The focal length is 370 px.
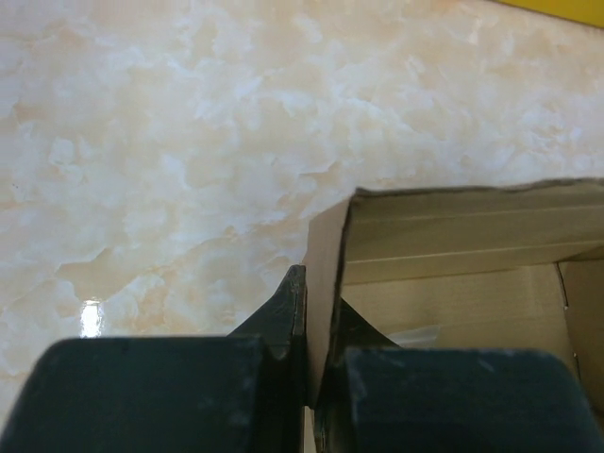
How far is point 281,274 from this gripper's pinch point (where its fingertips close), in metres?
0.076

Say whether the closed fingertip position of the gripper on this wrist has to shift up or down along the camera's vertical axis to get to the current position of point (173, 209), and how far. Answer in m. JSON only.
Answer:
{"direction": "up", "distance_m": 0.029}

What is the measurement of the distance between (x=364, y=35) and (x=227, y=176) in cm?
14.2

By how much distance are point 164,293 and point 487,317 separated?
197mm

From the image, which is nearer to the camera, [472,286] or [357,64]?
[472,286]

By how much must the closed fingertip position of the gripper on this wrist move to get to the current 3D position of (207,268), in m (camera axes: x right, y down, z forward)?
(-0.060, 0.005, 0.069)

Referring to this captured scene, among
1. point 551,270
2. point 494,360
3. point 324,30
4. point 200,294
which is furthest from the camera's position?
point 324,30

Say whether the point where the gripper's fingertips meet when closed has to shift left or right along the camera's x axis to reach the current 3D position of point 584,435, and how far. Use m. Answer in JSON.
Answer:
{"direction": "right", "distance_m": 0.021}

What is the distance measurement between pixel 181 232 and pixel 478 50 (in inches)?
9.78

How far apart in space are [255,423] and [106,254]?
20.7cm

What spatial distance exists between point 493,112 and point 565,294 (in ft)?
0.435

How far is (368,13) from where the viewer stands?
26.4cm

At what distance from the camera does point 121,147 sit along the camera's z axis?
0.224 m

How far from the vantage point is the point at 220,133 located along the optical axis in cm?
23.4

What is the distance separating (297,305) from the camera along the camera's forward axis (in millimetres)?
100

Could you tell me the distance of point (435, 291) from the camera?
0.230 m

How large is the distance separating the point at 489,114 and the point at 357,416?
11.04 inches

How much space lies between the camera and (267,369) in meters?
0.043

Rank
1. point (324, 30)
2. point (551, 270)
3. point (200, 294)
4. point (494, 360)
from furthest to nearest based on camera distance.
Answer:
point (324, 30) > point (551, 270) > point (200, 294) > point (494, 360)

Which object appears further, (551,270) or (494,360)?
(551,270)

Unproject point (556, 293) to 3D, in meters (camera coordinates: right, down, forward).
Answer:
(0.159, 0.042, 0.232)

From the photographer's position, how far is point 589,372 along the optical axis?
0.219 meters

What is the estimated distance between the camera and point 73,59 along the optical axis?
23.0cm

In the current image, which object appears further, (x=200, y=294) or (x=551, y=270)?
(x=551, y=270)

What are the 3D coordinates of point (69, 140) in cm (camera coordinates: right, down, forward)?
(-14.4, -5.3, 22.1)

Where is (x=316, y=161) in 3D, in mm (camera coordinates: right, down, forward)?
(6, -42, 239)

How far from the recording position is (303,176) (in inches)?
9.29
